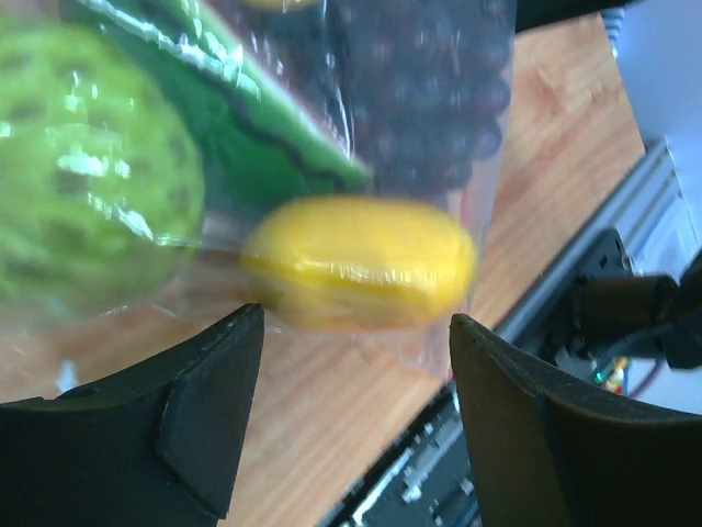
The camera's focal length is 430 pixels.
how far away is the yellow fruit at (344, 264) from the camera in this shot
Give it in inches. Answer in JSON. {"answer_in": 5.1}
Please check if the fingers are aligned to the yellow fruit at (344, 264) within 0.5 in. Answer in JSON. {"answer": false}
